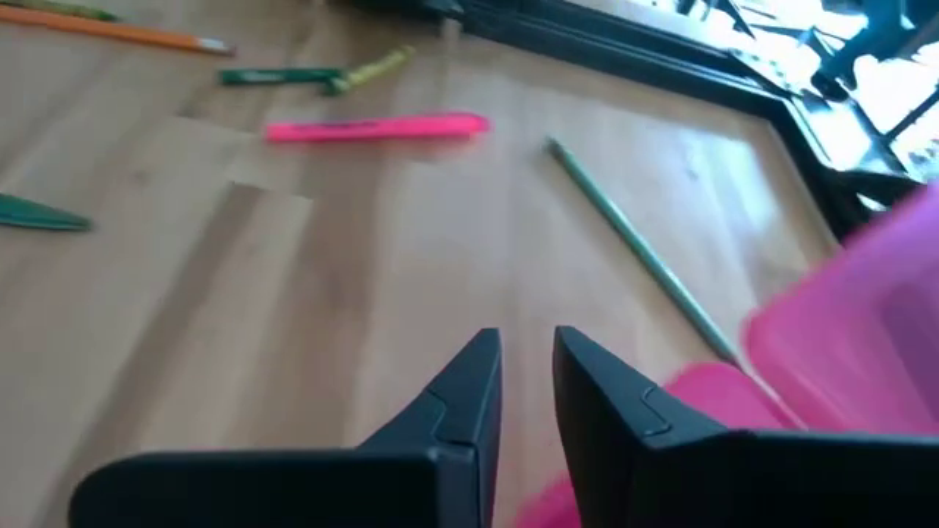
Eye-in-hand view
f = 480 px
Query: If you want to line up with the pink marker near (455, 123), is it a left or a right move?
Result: left
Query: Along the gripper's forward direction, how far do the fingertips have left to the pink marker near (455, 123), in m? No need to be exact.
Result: 0.22
